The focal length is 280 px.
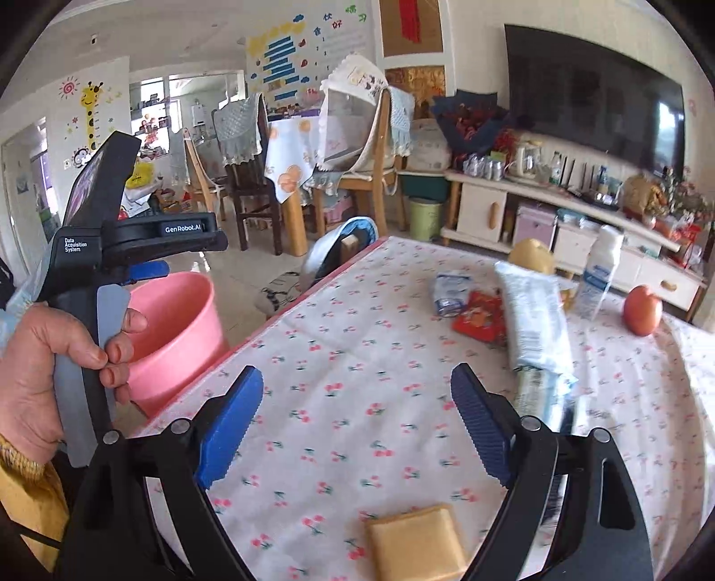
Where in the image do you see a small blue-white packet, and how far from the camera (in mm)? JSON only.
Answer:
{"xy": [451, 293], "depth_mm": 343}

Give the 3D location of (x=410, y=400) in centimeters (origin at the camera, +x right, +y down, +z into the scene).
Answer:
(4.7, 9.6, 23.7)

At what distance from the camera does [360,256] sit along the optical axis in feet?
1.603

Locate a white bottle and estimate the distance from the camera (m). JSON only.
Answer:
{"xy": [596, 277], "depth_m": 0.280}

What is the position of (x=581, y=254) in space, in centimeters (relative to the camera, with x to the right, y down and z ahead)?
(113.1, -20.9, 105.5)

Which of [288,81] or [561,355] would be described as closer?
[561,355]

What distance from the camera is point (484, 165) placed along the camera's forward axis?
117.2 centimetres

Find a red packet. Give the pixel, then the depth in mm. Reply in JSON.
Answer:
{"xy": [480, 313], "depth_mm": 309}

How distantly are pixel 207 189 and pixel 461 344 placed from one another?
1.830 meters

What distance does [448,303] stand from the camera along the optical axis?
326mm

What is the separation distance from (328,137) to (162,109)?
3.588m

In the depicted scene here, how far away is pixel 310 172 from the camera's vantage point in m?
1.284

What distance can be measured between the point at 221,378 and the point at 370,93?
1.329 meters

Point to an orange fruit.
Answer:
(642,311)

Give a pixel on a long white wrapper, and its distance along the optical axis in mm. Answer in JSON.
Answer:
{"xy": [533, 322], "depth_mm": 258}

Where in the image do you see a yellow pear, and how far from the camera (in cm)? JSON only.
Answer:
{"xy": [531, 257], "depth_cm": 34.3}

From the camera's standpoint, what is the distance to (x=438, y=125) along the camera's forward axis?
133.4cm

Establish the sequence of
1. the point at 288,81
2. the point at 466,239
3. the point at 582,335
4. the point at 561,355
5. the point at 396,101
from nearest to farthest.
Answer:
the point at 561,355
the point at 582,335
the point at 396,101
the point at 466,239
the point at 288,81

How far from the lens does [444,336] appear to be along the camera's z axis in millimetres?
307

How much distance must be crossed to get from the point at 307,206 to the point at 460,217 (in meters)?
0.938

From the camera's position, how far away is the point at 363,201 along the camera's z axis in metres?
1.969

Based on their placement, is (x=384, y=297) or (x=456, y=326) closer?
(x=456, y=326)

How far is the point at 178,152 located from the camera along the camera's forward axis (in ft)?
4.407
